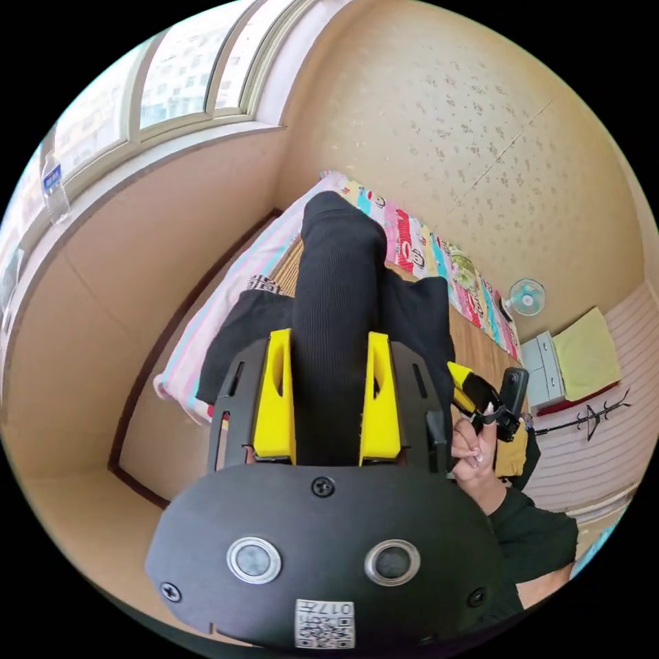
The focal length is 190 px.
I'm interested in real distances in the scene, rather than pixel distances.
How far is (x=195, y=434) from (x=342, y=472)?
3.554ft

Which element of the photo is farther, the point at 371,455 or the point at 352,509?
the point at 371,455

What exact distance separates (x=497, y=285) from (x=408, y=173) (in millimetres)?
1417

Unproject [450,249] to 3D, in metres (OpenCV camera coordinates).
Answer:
(1.012, -0.739, 1.373)

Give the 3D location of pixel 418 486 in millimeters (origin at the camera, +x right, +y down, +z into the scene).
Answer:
(26, 45, 44)

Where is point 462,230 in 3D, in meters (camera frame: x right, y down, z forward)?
(1.117, -0.907, 1.289)

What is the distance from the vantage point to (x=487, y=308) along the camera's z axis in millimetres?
1298

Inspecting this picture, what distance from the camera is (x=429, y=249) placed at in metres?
1.215

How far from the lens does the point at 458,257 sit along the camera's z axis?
131.7 centimetres

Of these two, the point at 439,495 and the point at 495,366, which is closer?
the point at 439,495

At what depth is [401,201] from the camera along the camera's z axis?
1286mm

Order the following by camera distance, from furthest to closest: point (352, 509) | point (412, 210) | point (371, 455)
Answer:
point (412, 210)
point (371, 455)
point (352, 509)

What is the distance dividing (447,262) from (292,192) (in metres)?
1.441

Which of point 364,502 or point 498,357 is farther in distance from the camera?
point 498,357

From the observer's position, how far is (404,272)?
3.015 feet

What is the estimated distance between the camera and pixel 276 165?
1.126 metres

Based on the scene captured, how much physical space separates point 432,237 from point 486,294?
0.733 m

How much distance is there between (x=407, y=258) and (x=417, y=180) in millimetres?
788

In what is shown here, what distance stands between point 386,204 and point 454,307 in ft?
3.047

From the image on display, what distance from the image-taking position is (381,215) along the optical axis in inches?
44.67

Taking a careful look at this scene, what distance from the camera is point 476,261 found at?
145.2 cm

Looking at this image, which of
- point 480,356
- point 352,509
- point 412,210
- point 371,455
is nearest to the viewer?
point 352,509

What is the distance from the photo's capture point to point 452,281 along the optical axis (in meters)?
1.185
